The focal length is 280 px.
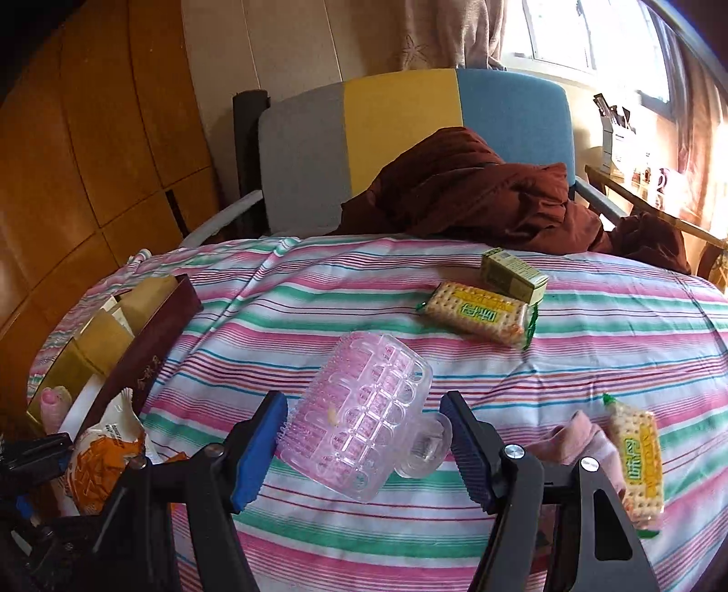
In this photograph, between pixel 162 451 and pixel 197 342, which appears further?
pixel 197 342

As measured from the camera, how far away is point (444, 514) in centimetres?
12.8

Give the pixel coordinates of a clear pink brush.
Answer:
[364, 414]

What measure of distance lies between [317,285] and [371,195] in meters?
0.22

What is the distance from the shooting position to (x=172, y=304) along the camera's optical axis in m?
0.27

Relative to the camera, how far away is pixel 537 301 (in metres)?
0.24

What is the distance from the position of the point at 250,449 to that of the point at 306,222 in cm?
101.2

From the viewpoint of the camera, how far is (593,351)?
0.19m

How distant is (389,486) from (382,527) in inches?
1.07

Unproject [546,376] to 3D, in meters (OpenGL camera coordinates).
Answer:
(0.147, -0.046, -0.187)

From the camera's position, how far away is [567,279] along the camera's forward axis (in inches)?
10.45

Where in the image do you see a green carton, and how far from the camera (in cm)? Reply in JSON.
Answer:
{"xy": [512, 273], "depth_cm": 24.1}

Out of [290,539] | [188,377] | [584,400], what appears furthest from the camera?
[188,377]

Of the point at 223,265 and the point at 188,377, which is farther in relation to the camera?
the point at 223,265

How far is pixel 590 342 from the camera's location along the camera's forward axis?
0.20 metres

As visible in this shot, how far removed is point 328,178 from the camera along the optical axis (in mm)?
872

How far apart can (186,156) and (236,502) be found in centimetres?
156.4

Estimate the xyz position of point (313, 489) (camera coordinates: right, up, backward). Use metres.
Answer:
(-0.031, -0.107, -0.151)

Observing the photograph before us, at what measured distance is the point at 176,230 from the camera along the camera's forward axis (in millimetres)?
1078
